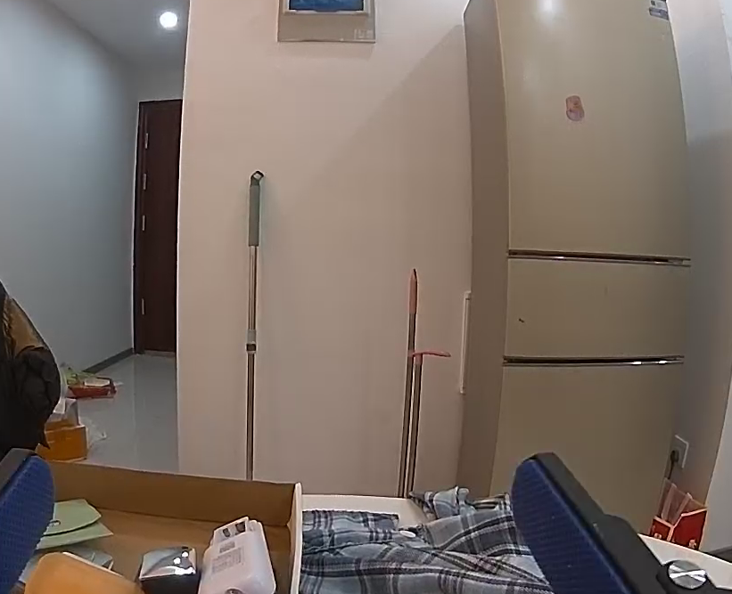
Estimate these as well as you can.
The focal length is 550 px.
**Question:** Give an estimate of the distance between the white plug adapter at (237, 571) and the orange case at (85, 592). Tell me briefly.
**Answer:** Looks like 8.2 cm.

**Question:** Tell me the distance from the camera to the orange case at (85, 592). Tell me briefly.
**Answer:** Maybe 22.1 cm.

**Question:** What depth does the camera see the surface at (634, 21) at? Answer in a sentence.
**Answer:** It's 117.8 cm away.

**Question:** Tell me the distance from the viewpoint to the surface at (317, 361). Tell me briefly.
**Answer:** Close to 171.8 cm.

